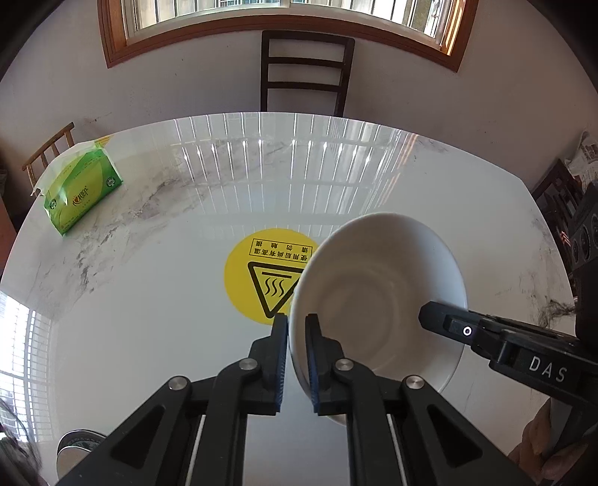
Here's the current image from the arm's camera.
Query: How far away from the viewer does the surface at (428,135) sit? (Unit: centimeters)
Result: About 91.2 centimeters
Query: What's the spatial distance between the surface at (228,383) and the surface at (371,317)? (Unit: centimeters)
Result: About 11.5 centimeters
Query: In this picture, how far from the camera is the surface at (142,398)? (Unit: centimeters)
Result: About 14.1 centimeters
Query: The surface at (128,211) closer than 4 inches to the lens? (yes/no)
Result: No
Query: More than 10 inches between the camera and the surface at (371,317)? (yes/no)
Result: No
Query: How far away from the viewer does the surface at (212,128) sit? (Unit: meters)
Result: About 0.334 meters
